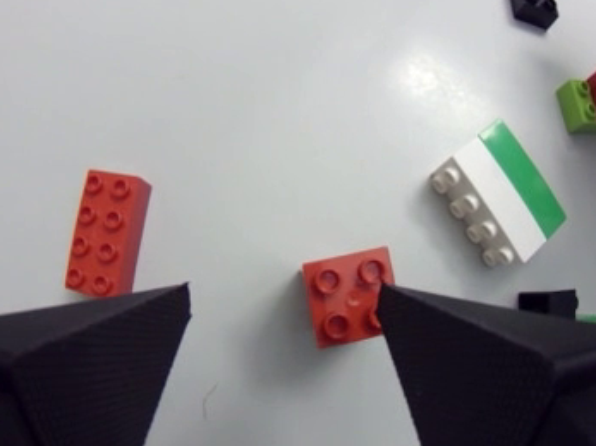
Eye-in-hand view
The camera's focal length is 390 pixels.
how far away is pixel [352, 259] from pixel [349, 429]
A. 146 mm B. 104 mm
B. 104 mm

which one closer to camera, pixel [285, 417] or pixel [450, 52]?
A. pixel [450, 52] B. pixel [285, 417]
B. pixel [285, 417]

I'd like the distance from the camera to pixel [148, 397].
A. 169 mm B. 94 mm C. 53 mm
B. 94 mm

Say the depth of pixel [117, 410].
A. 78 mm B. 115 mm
A. 78 mm

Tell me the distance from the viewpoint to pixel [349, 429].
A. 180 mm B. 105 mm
A. 180 mm

